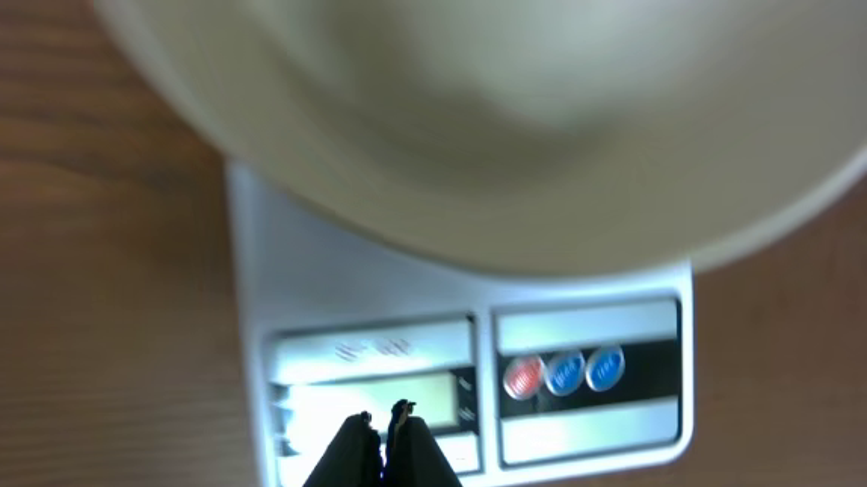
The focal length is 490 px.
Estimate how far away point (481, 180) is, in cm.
14.0
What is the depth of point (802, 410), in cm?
19.5
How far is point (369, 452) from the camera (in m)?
0.082
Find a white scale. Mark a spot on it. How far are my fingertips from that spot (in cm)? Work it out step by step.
Where the fingertips would meet: at (383, 446), depth ≈ 9.5 cm
White scale: at (378, 327), depth ≈ 15.8 cm
Forward = object depth − fingertip depth = 15.8 − 9.5 = 6.3 cm
Right of the fingertips ≈ -0.2 cm
Down from the fingertips ≈ -1.6 cm
Total distance = √(forward² + right² + down²) = √(6.3² + (-0.2)² + (-1.6)²) = 6.5 cm
